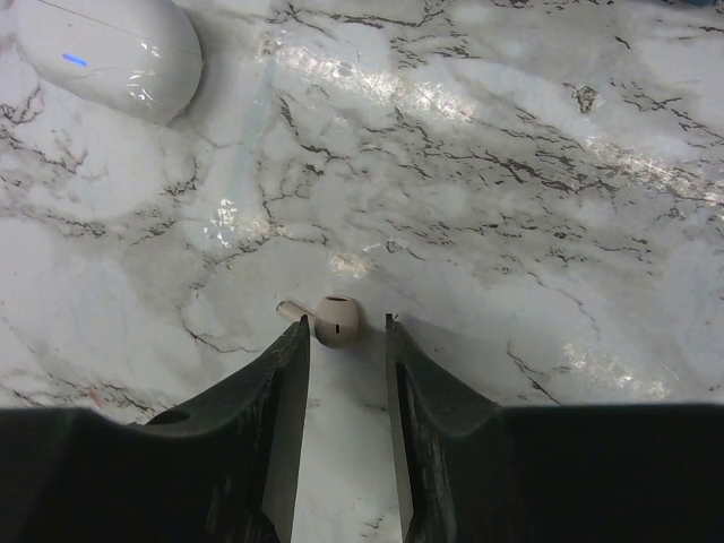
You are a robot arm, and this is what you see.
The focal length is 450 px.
(1) Tell me the sideways offset of the earbud relative to the end effector.
Solution: Probably 0.4 centimeters to the left.
(2) Looking at the image, how far left or right of the fingertips is the charging case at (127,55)?
Solution: Estimate: 6.7 centimeters to the left.
